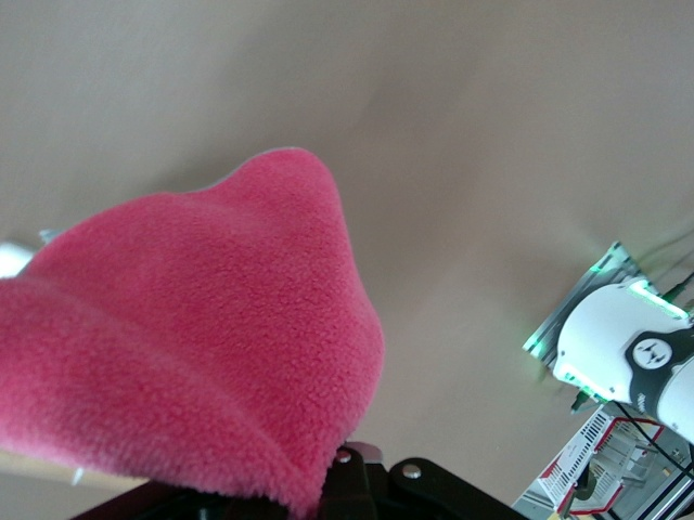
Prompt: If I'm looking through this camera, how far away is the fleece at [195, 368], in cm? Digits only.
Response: 12

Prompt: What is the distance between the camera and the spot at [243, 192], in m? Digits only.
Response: 0.19

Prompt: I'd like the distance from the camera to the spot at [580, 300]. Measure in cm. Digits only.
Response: 58

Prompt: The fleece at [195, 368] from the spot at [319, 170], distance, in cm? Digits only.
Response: 11

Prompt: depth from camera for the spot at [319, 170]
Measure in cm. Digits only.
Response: 20

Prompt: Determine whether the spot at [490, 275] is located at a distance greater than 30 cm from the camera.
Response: Yes

